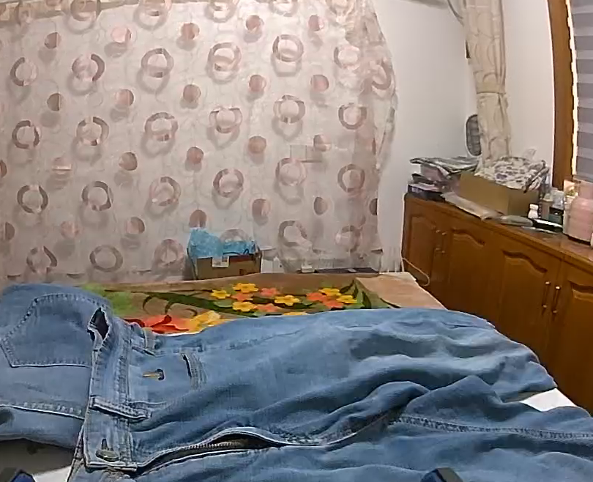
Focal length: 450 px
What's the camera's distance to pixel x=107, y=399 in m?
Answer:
It's roughly 0.3 m from the lens.
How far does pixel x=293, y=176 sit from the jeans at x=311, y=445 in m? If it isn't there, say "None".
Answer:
Just about 2.0 m.
